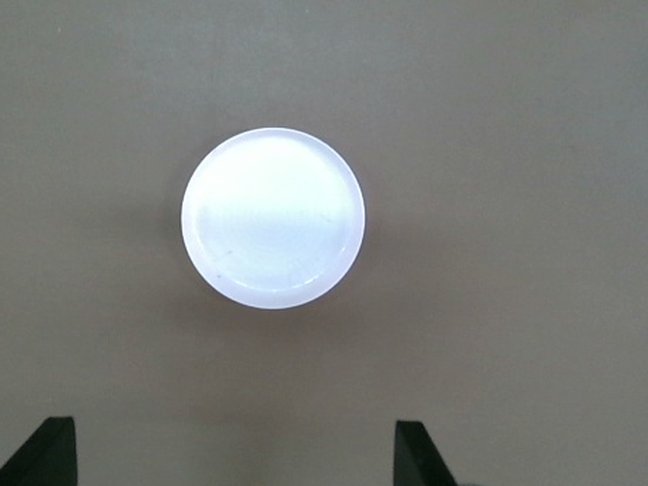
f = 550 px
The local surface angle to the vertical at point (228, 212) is 88 deg.
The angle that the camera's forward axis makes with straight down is 13 deg.
